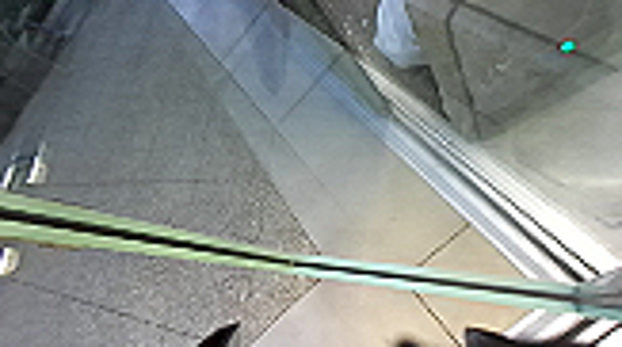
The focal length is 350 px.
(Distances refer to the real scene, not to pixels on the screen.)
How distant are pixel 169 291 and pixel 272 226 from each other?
0.610 m

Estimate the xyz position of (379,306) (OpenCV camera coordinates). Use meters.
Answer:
(0.215, 0.419, 1.079)

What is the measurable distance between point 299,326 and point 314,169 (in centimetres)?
58.4

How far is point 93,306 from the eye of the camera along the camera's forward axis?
5.804 feet

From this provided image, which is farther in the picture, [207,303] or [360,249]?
[207,303]

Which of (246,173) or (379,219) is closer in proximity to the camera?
(379,219)

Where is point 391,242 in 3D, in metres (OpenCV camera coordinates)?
(0.259, 0.223, 1.119)

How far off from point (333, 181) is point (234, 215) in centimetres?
48.8

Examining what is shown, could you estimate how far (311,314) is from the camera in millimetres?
1223

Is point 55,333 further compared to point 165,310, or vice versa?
point 55,333

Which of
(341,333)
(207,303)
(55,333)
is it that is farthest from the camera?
(55,333)

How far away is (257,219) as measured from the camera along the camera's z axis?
4.716ft

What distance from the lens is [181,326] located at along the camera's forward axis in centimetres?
146.2

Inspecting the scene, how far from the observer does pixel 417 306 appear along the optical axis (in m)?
1.019

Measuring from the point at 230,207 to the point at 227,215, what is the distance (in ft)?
0.123

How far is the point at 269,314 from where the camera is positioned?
4.244ft

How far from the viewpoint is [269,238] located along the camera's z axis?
1.383 metres

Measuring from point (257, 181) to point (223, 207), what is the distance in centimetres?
20.9

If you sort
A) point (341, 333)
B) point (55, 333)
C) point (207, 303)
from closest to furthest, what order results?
point (341, 333)
point (207, 303)
point (55, 333)

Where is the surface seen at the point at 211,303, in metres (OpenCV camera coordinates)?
(-0.411, 0.539, 1.422)

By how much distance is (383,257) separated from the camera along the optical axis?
1.123 metres

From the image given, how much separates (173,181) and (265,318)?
85.1 centimetres

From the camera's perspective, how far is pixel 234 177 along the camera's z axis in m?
1.572
